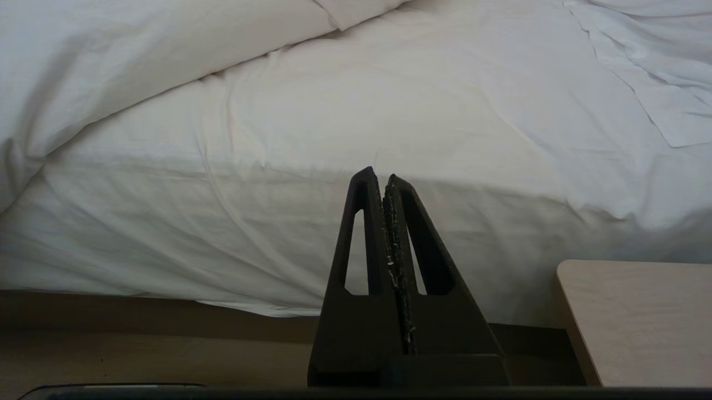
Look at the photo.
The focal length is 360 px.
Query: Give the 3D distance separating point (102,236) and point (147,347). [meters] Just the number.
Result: 0.448
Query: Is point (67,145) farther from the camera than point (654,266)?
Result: yes
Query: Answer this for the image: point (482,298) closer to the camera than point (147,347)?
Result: yes
